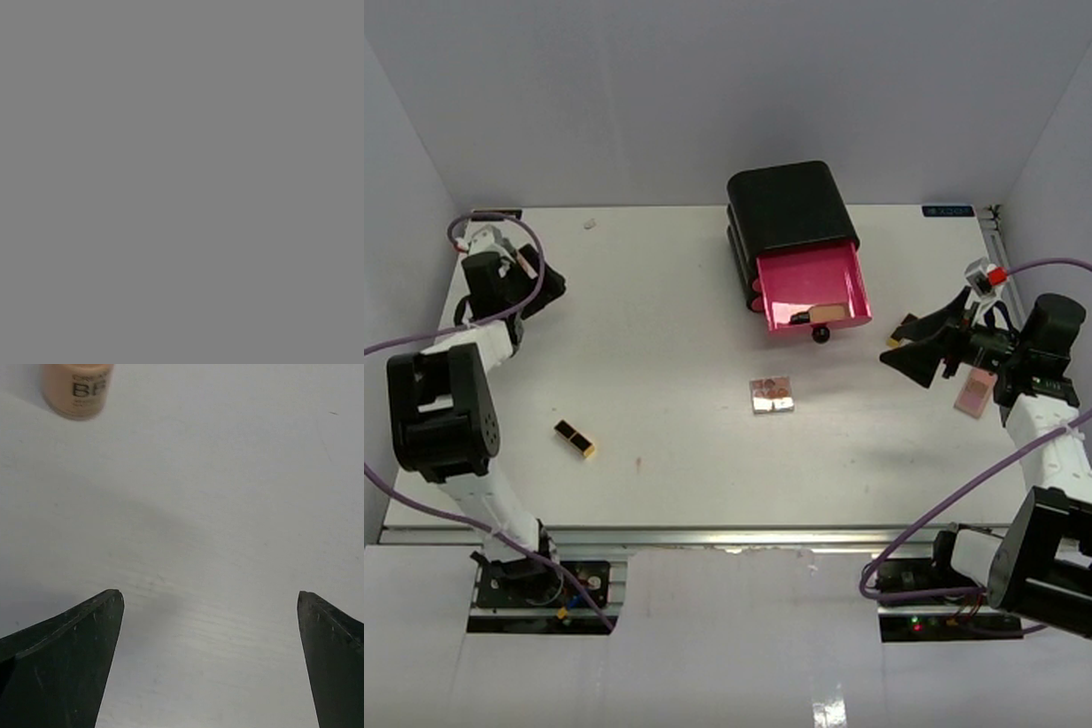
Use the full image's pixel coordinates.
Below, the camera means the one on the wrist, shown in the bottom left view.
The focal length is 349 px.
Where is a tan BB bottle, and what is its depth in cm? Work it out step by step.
Location: (79, 381)
Edges: (42, 382), (109, 382)
Apparent size = 109 - 42 = 67 px
Real size: about 3.7 cm
Distance = focal length * real size / apparent size = 349 * 3.7 / 67 = 19.3 cm
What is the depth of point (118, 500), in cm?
21.9
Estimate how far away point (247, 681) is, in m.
0.241
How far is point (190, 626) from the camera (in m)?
0.228
